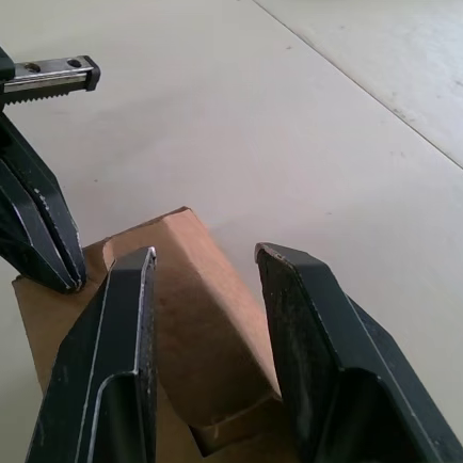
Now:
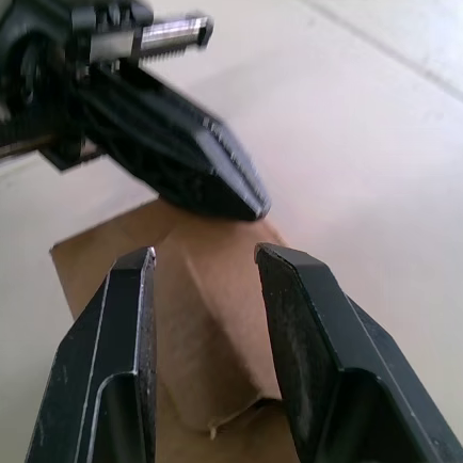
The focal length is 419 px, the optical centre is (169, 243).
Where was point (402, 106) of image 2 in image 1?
[369, 139]
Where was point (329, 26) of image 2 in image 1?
[306, 52]
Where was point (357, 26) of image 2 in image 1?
[333, 55]
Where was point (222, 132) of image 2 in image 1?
moved
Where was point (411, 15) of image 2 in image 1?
[383, 50]
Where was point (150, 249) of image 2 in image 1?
on the gripper
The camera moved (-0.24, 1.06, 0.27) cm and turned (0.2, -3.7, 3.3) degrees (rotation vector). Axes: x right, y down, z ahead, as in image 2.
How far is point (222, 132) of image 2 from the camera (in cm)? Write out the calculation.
Same point in image 1: it moved, so can't triangulate
Depth ≈ 12.6 cm
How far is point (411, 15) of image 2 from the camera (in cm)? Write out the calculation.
Same point in image 1: (383, 50)
Lens distortion: too large to triangulate
Depth ≈ 28.7 cm
